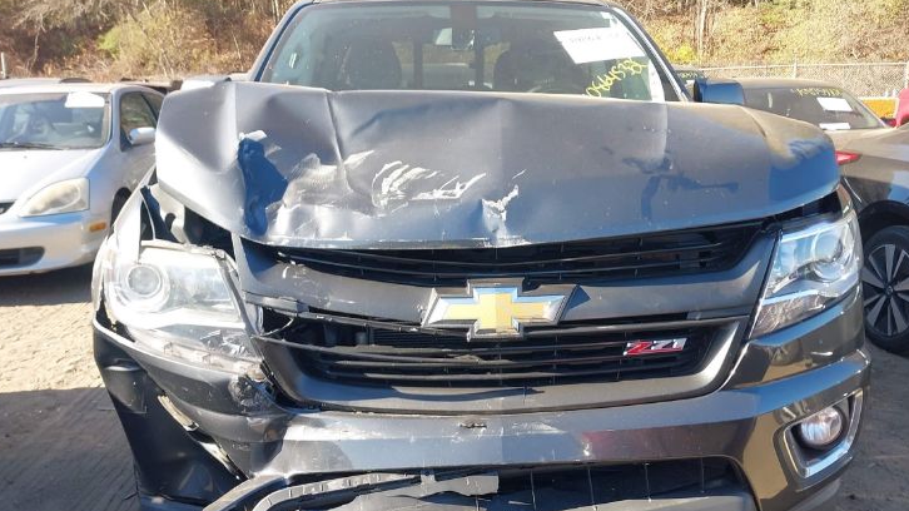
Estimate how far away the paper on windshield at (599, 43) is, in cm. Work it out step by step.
Endpoints: (554, 32), (644, 54)
Physical span: about 41.4 cm
Span in the image = sqrt((644 - 554)^2 + (54 - 32)^2) = 93 px
Focal length: about 840 px
Depth = focal length * physical span / span in the image = 840 * 41.4 / 93 = 373.9 cm
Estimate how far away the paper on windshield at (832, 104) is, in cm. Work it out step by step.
Endpoints: (818, 103), (849, 105)
Physical span: about 29.7 cm
Span in the image = sqrt((849 - 818)^2 + (105 - 103)^2) = 31 px
Depth = focal length * physical span / span in the image = 840 * 29.7 / 31 = 804.8 cm
